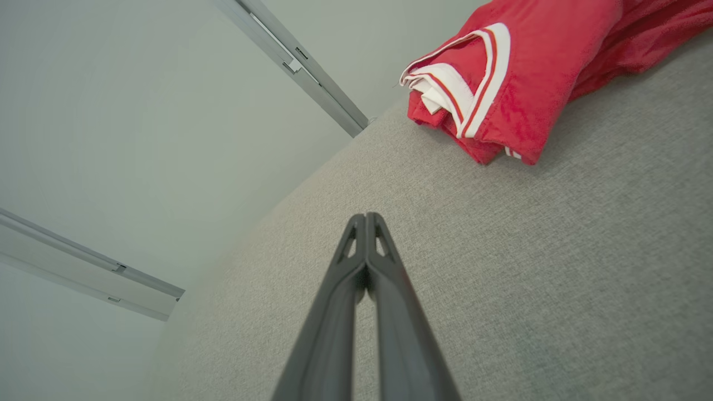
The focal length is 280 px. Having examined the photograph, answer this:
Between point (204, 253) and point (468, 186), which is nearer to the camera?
point (468, 186)

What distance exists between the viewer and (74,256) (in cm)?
88.8

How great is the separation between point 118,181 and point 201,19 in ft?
1.74

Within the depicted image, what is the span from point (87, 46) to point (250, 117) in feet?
1.24

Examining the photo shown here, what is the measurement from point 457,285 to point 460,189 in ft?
0.25

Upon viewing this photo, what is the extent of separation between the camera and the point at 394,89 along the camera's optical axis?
72.7cm

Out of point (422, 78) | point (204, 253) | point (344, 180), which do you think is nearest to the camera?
point (422, 78)

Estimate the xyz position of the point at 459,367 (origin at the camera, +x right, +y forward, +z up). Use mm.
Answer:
(59, 153, -96)

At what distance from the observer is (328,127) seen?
76.3 cm

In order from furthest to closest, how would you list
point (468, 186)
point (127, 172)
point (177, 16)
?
point (127, 172), point (177, 16), point (468, 186)

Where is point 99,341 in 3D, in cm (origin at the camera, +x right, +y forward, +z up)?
(-79.0, 80.8, -44.4)

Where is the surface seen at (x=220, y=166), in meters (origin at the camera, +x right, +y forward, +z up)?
(-0.390, 0.794, 0.090)

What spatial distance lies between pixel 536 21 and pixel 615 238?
0.475 feet

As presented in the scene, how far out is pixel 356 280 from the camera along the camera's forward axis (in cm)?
7.2

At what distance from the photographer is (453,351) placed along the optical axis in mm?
159

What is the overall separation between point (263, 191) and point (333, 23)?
0.50 m

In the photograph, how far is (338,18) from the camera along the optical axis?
62.6 cm

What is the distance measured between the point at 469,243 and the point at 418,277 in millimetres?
44

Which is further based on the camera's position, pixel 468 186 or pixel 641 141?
pixel 468 186

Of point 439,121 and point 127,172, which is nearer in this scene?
point 439,121

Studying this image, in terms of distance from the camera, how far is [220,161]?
30.89 inches

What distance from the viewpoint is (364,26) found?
2.098 feet

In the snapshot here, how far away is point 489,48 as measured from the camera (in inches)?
7.90
